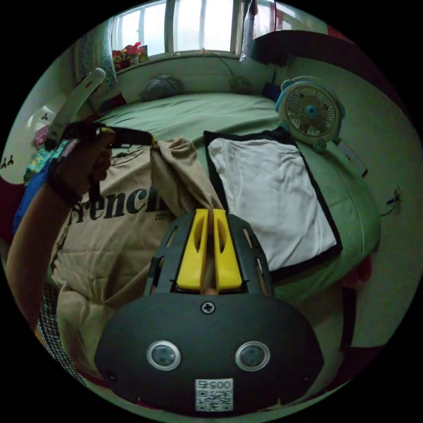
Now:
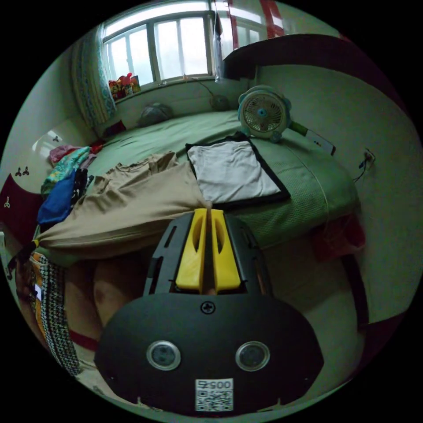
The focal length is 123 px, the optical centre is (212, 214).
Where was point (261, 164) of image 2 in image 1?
[315, 191]
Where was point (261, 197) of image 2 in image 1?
[318, 255]
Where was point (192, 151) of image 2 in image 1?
[218, 148]
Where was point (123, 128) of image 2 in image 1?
[122, 102]
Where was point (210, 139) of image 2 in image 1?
[238, 128]
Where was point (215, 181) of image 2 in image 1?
[264, 226]
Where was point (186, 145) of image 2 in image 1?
[205, 133]
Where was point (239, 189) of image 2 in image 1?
[297, 245]
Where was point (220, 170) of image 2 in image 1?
[269, 199]
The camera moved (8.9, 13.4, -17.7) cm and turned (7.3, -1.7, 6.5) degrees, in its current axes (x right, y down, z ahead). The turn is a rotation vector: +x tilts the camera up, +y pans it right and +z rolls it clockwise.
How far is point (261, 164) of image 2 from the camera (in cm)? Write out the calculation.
Same point in image 1: (315, 191)
Lens distortion: too large to triangulate
Estimated depth ≈ 43.8 cm
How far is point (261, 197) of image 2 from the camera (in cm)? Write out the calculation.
Same point in image 1: (318, 255)
Lens distortion: too large to triangulate
Estimated depth ≈ 35.0 cm
